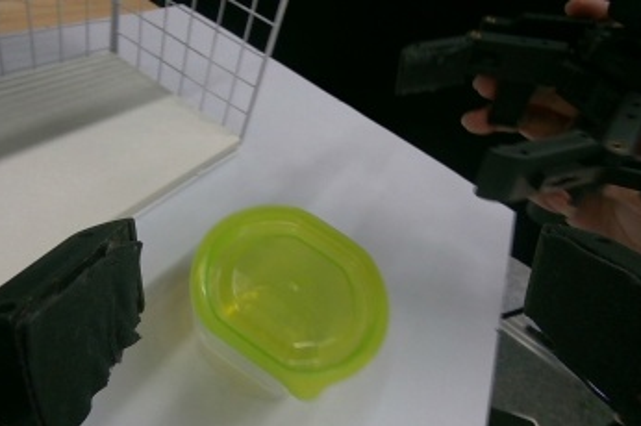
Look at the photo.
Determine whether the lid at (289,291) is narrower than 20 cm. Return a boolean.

true

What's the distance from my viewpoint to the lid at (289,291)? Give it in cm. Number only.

20.7

